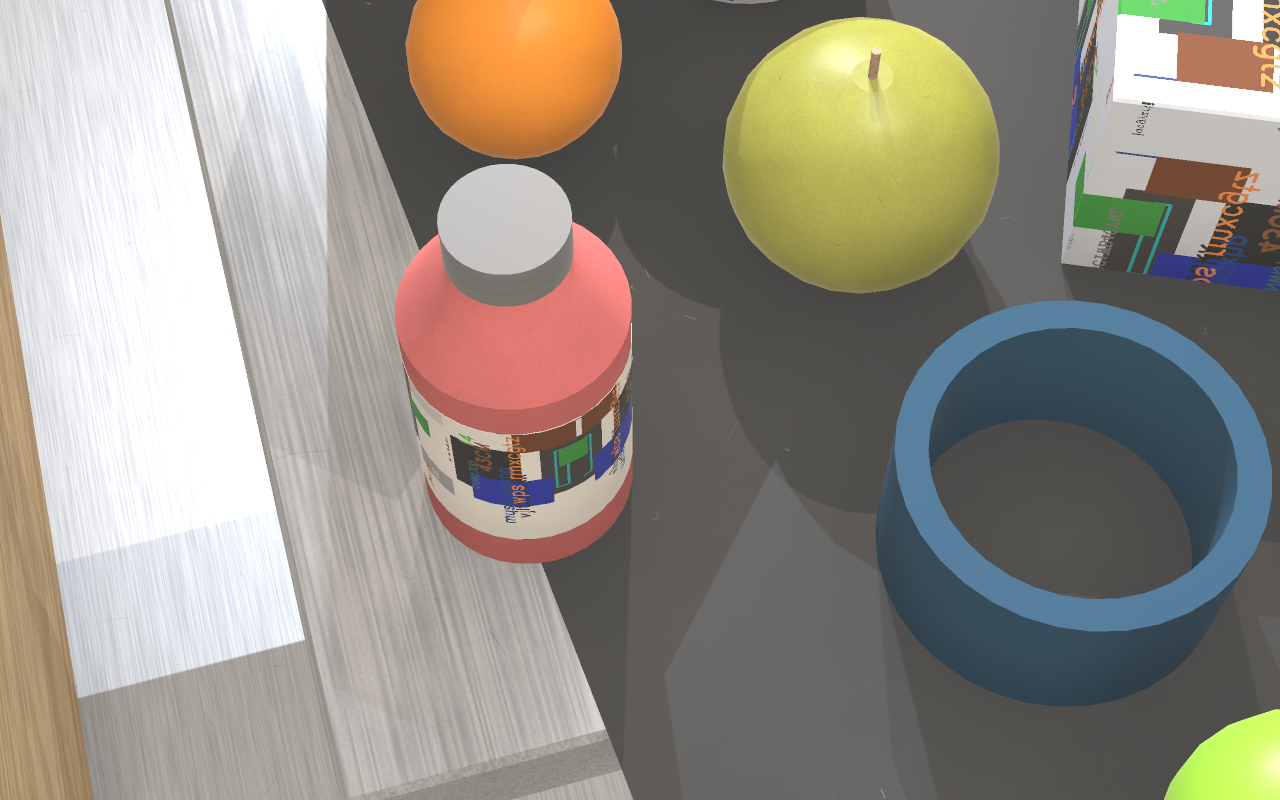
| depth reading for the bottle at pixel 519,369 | 47.2 cm |
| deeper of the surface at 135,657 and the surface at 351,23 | The surface at 135,657 |
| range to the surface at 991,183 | 55.8 cm |
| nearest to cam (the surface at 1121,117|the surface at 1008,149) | The surface at 1121,117 |
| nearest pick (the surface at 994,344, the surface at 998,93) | The surface at 994,344 |
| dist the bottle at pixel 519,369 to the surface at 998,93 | 22.4 cm |
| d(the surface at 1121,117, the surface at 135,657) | 96.0 cm |
